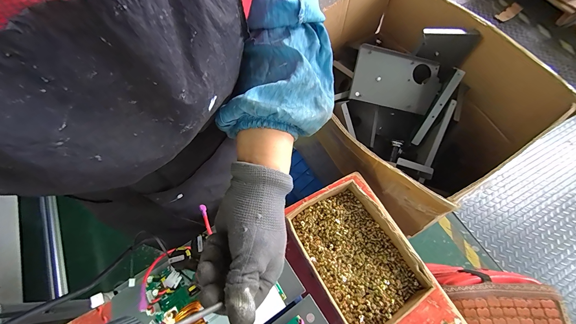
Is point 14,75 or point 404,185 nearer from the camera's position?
point 14,75

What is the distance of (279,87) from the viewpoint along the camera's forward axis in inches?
9.13

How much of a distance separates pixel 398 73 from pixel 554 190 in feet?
3.889

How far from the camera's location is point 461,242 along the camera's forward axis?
116.2cm

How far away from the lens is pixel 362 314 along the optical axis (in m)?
0.381

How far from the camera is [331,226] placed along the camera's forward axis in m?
0.439

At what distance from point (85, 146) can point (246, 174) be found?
118 mm

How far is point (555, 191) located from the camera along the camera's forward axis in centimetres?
124.9

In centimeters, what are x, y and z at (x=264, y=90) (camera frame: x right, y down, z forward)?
(-2.1, -6.4, 23.0)

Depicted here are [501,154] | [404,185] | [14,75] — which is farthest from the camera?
[501,154]

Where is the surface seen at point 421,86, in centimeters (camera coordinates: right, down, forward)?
(37.6, -21.2, 73.0)

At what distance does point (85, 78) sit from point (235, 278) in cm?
16.4

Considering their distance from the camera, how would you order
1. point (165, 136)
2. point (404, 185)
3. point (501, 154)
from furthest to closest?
point (501, 154)
point (404, 185)
point (165, 136)

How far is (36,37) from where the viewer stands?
0.312 ft

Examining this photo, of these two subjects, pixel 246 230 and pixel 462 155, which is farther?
pixel 462 155

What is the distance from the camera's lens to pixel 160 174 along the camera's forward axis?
0.900 feet

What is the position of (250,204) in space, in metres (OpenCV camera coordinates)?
(-0.032, 0.036, 0.221)

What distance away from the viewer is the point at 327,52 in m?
0.277

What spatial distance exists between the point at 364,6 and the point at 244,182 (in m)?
0.921

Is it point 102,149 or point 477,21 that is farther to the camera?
point 477,21

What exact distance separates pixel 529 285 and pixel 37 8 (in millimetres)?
928

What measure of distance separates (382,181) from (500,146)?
1.494 ft

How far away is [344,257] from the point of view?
16.65 inches
